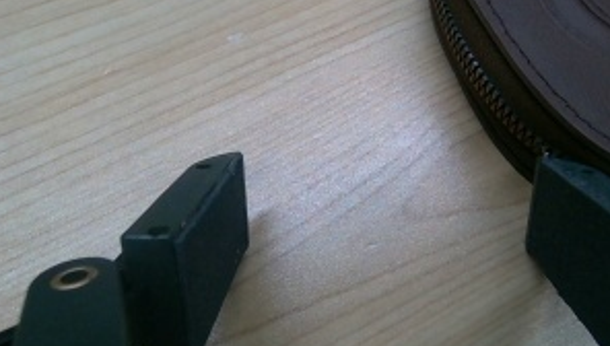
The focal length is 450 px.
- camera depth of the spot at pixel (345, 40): 13.7 centimeters
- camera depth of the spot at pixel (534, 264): 10.4 centimeters
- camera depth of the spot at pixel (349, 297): 10.4 centimeters
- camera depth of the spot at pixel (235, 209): 8.9 centimeters
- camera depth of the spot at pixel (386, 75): 13.1 centimeters
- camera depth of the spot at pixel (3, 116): 13.2 centimeters
